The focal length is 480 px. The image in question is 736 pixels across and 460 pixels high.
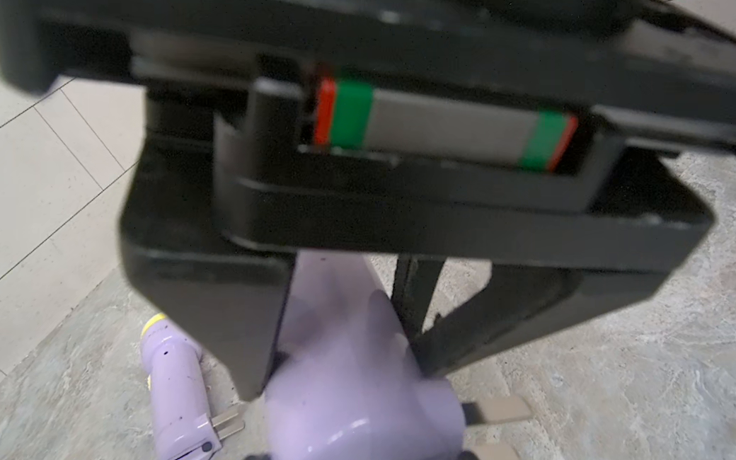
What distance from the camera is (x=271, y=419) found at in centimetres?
10.0

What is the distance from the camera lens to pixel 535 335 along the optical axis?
0.092 meters

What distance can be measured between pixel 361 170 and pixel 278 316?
31mm

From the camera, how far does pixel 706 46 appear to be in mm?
64

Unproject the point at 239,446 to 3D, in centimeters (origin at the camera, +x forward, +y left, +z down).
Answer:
(31.0, 8.2, 12.8)

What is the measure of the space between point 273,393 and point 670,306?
0.235 m

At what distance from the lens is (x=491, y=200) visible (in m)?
0.063

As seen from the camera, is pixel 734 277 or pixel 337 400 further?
pixel 734 277

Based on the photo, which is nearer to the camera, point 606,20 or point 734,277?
point 606,20

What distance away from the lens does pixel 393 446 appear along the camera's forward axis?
92mm

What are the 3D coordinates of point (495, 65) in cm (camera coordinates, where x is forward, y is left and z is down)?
(5.1, -1.4, -1.7)

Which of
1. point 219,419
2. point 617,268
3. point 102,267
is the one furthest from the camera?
point 102,267

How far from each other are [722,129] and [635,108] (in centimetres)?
1.9

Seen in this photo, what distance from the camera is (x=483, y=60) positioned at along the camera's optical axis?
0.050 m

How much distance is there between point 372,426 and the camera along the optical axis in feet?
0.298

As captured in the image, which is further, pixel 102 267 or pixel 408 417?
pixel 102 267

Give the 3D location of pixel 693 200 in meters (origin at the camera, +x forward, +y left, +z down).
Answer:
(0.074, -0.051, -0.004)

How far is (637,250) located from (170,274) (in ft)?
0.224

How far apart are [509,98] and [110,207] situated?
2.144ft

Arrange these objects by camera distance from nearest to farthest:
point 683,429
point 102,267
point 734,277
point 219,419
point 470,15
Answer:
point 470,15, point 683,429, point 734,277, point 219,419, point 102,267

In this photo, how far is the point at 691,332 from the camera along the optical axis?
0.793 feet

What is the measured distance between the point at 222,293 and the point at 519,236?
43 millimetres

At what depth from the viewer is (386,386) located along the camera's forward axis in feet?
0.317
